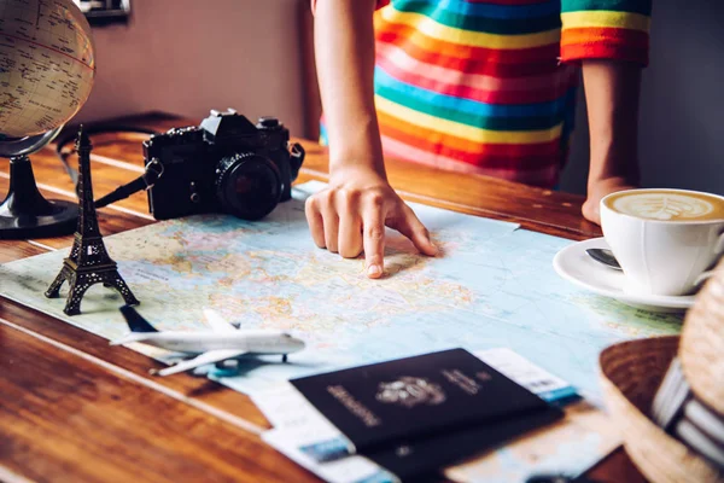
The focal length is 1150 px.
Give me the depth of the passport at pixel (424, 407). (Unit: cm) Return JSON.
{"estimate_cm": 63.9}

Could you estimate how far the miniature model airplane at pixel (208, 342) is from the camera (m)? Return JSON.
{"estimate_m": 0.713}

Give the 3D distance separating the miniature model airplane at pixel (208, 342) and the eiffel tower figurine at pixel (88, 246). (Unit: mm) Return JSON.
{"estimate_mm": 143}

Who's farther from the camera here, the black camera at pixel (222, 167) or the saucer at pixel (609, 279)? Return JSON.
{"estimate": "black camera"}

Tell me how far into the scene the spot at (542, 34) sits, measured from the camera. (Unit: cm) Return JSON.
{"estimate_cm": 122.3}

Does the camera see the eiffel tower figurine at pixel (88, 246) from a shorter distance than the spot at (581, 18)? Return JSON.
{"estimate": true}

